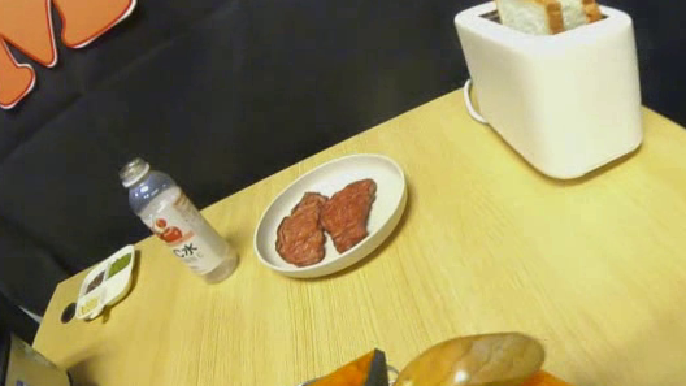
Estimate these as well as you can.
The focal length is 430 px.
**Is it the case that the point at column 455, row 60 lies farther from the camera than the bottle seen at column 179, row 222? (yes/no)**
yes

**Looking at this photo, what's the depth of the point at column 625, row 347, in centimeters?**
Somewhere near 21.0 cm.

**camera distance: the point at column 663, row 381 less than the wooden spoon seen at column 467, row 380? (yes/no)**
no

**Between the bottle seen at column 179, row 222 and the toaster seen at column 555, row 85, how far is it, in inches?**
Around 16.6 in, point to point.

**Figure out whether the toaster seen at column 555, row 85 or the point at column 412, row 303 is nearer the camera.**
The toaster seen at column 555, row 85, I think.

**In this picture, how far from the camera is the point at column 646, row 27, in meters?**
I'd estimate 0.521 m.

